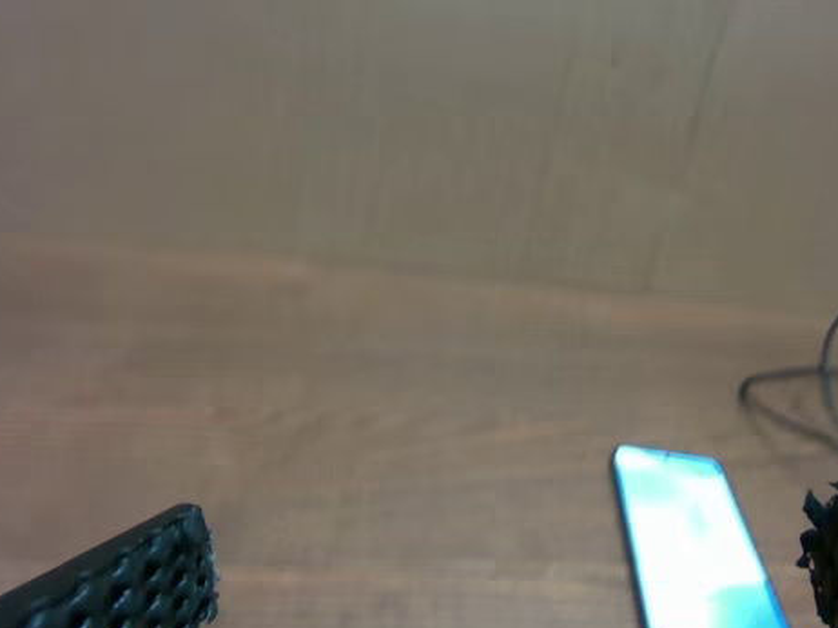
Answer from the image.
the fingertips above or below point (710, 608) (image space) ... above
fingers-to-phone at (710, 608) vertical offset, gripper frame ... down by 19 centimeters
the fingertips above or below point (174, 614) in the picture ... above
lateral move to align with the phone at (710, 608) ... right by 11 centimeters
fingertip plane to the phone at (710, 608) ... 13 centimeters
